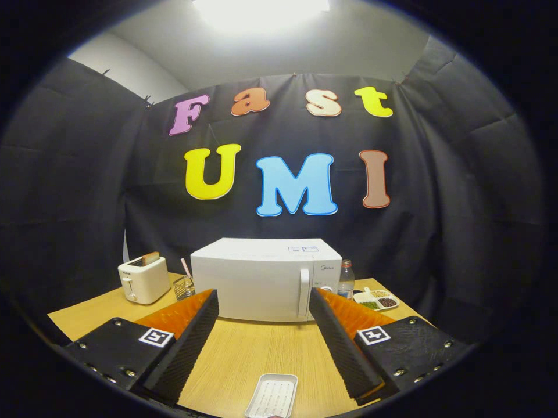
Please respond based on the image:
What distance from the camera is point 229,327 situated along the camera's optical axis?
0.426 m

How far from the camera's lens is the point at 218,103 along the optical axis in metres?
0.929

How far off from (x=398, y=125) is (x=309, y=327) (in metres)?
1.099

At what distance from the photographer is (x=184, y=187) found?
87.6 centimetres

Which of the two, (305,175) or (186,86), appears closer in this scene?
(305,175)

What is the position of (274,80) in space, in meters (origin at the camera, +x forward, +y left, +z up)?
(0.899, 0.013, 0.890)

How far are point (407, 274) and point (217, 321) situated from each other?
84.5cm

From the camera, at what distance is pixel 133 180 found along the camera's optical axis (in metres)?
0.882

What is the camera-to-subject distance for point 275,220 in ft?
2.722

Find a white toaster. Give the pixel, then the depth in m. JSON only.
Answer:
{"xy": [143, 280], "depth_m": 0.466}

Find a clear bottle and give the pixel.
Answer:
(346, 280)

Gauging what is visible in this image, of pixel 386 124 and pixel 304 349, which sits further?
pixel 386 124

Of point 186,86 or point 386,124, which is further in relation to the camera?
point 186,86

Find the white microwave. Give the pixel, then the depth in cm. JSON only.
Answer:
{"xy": [261, 278], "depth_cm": 44.1}

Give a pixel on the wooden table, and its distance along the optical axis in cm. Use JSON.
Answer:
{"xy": [249, 354], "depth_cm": 31.3}

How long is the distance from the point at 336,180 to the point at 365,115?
463 mm

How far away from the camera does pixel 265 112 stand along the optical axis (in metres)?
0.883

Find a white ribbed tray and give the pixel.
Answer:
[272,396]

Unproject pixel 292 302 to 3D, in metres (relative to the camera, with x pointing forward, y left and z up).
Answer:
(0.445, -0.038, -0.283)

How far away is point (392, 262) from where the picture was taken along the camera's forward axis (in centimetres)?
75.9

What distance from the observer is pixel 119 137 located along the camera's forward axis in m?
0.739

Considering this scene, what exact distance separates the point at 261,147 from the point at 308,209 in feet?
1.308

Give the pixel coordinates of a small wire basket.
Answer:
(183, 287)
